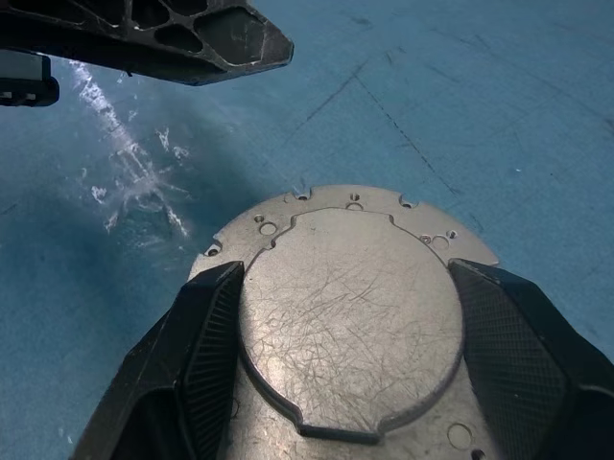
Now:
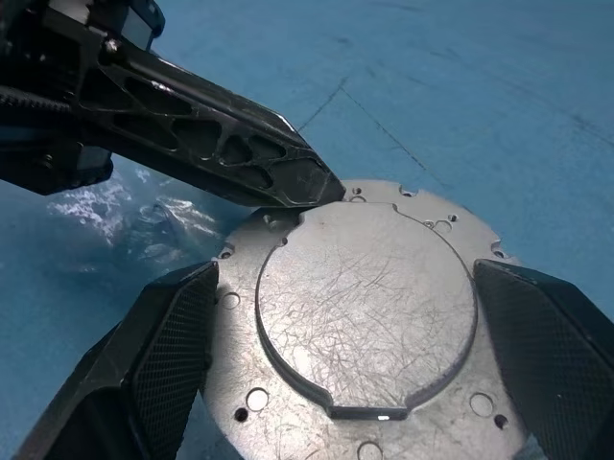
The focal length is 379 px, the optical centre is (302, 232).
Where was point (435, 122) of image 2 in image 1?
[450, 118]
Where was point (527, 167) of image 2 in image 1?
[545, 174]
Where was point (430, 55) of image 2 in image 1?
[454, 42]
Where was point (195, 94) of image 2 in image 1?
moved
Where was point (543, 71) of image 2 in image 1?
[578, 65]
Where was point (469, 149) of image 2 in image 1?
[484, 151]
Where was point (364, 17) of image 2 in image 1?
out of view
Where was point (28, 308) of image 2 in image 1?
[23, 291]
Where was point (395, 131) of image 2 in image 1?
[407, 127]
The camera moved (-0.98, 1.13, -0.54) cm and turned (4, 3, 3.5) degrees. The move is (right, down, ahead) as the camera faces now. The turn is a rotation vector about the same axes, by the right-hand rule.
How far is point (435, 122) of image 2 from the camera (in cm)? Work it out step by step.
Same point in image 1: (450, 118)
Lens distortion: small
With the camera's turn undone = (450, 118) rotated by (-4, -3, -3.5) degrees = (419, 140)
Shift in y = 140 - 122 = 18 px
Pixels from centre = 140 - 232 = -92 px
Depth = (focal length * move down - pixels from centre * move ahead) / shift = (379 * 1.13 - (-92) * (-0.54)) / 18 = (428.27 - 49.68) / 18 = 378.59 / 18 = 21.0 cm
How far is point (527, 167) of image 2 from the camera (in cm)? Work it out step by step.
Same point in image 1: (545, 174)
Lens distortion: small
With the camera's turn undone = (545, 174) rotated by (-4, -3, -3.5) degrees = (513, 189)
Shift in y = 189 - 167 = 22 px
Pixels from centre = 189 - 232 = -43 px
Depth = (focal length * move down - pixels from centre * move ahead) / shift = (379 * 1.13 - (-43) * (-0.54)) / 22 = (428.27 - 23.22) / 22 = 405.05 / 22 = 18.4 cm
